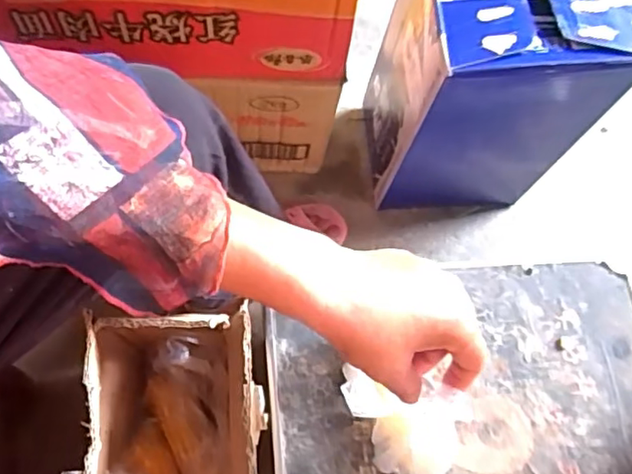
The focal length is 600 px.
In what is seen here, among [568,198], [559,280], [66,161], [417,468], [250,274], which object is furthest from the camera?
[568,198]

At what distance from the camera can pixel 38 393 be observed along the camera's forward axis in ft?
2.145

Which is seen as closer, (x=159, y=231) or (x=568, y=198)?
(x=159, y=231)

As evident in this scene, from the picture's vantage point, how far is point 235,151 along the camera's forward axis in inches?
17.19

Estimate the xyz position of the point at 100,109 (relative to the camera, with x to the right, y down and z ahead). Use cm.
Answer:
(-10.5, -6.3, 28.1)

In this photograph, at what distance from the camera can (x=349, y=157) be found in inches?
33.44

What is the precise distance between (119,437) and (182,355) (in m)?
0.116

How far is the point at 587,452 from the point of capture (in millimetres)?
627

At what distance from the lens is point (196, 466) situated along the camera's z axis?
0.610 metres

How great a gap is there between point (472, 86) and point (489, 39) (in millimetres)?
62

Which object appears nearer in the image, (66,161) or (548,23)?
(66,161)

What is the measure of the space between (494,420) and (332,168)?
1.306ft

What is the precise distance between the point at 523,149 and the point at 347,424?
1.203ft

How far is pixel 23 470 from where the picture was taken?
0.635 m

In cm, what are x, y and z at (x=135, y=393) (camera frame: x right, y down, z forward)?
(-19.7, 17.1, 62.7)

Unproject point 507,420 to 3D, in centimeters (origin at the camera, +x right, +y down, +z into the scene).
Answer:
(19.4, 18.9, 63.4)

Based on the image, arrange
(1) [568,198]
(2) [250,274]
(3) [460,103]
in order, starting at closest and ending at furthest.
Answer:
(2) [250,274], (3) [460,103], (1) [568,198]

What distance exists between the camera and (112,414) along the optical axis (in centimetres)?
57.3

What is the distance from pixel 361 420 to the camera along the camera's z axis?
0.611m

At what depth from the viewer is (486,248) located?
32.25 inches

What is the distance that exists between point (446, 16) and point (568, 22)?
106mm

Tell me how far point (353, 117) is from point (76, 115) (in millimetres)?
617

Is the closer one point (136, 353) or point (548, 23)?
point (548, 23)
